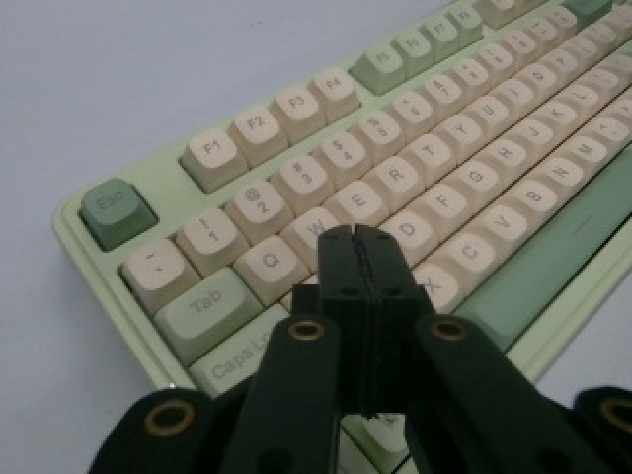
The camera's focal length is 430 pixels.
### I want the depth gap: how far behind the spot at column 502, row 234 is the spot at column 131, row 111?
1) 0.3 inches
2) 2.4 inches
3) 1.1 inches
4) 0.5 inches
2) 2.4 inches

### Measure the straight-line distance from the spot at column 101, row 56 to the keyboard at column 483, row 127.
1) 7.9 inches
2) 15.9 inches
1) 7.9 inches

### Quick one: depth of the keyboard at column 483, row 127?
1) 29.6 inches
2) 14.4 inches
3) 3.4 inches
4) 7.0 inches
4) 7.0 inches

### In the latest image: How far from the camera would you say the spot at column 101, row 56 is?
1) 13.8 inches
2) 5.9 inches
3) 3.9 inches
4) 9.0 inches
4) 9.0 inches

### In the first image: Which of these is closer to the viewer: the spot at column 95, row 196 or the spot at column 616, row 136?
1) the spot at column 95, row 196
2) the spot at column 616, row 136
1) the spot at column 95, row 196

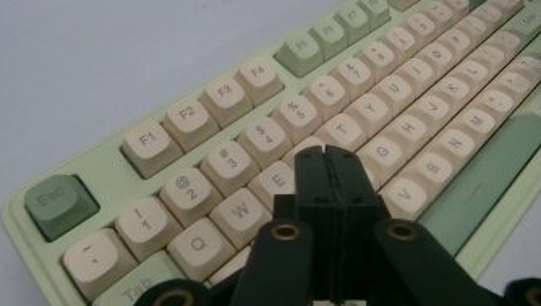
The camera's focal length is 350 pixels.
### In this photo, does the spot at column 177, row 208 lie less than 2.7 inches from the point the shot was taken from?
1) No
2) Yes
1) No

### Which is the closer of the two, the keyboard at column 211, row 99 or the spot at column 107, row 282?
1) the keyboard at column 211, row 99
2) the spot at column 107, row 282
2) the spot at column 107, row 282

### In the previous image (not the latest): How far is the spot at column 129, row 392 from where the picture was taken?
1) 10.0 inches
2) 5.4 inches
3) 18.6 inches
2) 5.4 inches

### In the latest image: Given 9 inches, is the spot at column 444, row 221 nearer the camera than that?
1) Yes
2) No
1) Yes

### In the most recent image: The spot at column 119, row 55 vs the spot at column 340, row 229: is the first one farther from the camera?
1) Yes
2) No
1) Yes

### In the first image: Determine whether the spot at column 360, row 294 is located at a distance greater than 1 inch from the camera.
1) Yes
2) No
1) Yes

